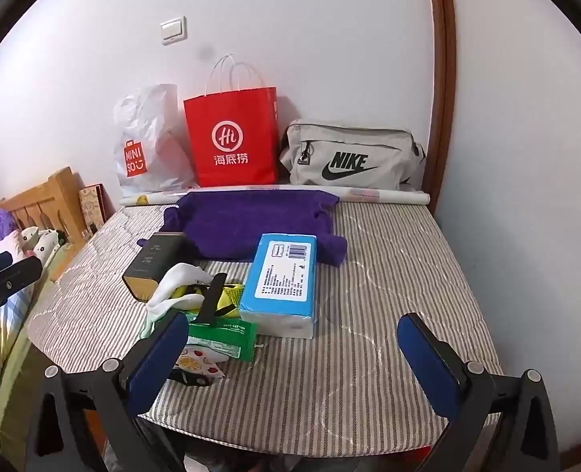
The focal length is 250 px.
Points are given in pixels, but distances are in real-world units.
Q1. What's the straight distance from the spot at (460, 111) over to the spot at (251, 257)? Roughly is fine.
A1. 27 in

Q2. What depth would a depth sensor at the camera report for the spot at (366, 129)? Roughly is fine.
A2. 22 in

Q3. What distance is the spot at (319, 276) from the camera at? Roughly is fine.
A3. 16 in

Q4. So how far away from us is the spot at (332, 250) in this picture? Roughly is fine.
A4. 16 in

Q5. Work out how far the spot at (361, 169) is from the spot at (171, 208). Roughly is fine.
A5. 18 in

Q6. The spot at (251, 257) — depth? Roughly is fine.
A6. 17 in

